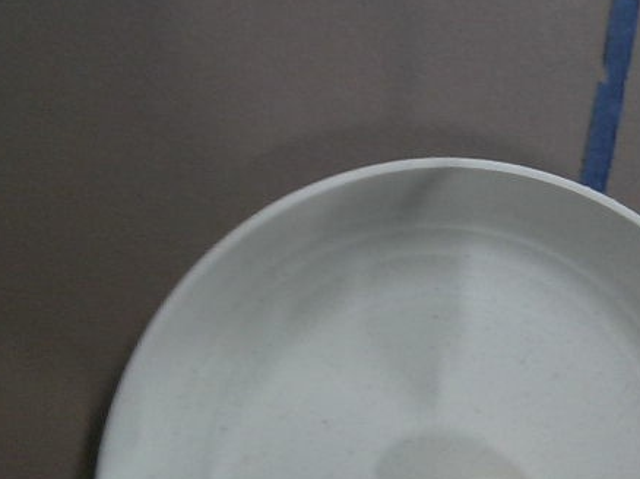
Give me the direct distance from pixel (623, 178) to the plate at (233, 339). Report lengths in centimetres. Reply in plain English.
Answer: The vector from pixel (623, 178) to the plate at (233, 339) has a length of 14.1 cm.
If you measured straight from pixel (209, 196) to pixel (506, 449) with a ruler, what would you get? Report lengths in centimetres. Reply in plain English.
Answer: Going straight from pixel (209, 196) to pixel (506, 449) covers 12.6 cm.
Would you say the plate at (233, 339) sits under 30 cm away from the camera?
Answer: yes
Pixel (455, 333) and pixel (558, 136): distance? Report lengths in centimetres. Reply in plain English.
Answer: Between pixel (455, 333) and pixel (558, 136), the distance is 7.6 cm.
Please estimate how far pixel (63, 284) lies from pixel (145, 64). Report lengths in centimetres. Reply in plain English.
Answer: The Euclidean distance from pixel (63, 284) to pixel (145, 64) measures 7.5 cm.
